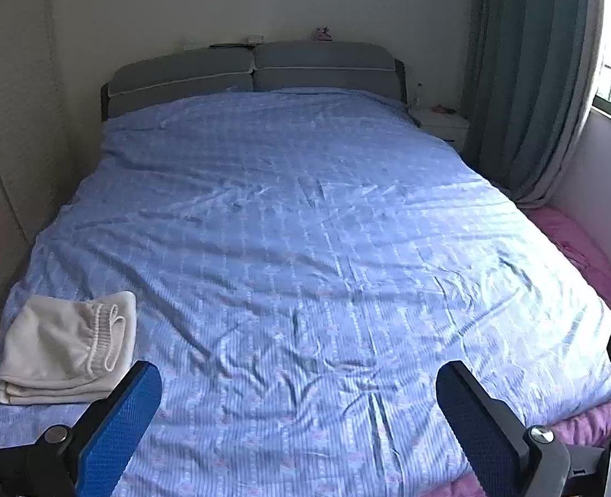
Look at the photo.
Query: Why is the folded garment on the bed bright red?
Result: It isn't red; the folded garment is cream.
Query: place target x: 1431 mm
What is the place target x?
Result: 1431 mm
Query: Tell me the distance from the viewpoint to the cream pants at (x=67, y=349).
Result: Approximately 500mm.
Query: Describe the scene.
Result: A large bed with a wrinkled blue patterned cover fills most of a bedroom, with a padded grey headboard against the far wall. A folded cream garment lies on the left side of the bed, and two gripper fingers reach in from the bottom. Grey-blue curtains hang by a window on the right, near a small white bedside table.
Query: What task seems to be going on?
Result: Handling folded clothing on a bed
